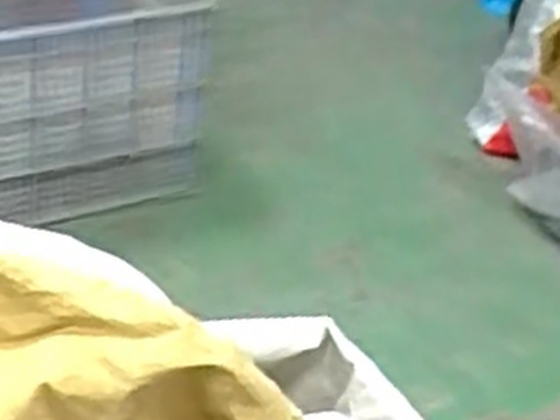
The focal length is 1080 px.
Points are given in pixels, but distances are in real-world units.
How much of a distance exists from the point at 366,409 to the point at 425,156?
110.9 cm

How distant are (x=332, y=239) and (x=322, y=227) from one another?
0.095 ft

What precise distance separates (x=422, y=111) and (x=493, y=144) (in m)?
0.194

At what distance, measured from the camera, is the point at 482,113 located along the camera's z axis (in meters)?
1.773

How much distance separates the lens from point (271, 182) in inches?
59.17

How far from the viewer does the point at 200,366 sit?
1.402 feet

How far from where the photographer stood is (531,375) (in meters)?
1.258

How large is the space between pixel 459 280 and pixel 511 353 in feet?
0.475

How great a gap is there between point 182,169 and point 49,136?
0.197 m

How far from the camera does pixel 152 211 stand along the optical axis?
1427mm

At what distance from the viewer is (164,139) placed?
1.429 meters

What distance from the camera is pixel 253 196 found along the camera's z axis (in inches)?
57.47

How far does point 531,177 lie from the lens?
1.604 metres

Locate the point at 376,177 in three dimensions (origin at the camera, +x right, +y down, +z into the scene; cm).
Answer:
(13.7, -4.6, 154.5)

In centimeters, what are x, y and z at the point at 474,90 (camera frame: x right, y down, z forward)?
(32.7, -20.0, 183.2)

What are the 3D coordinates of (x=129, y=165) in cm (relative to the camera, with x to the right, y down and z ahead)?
(-19.8, -5.8, 142.6)

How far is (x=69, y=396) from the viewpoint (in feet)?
1.381

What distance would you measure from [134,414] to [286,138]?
3.894 feet
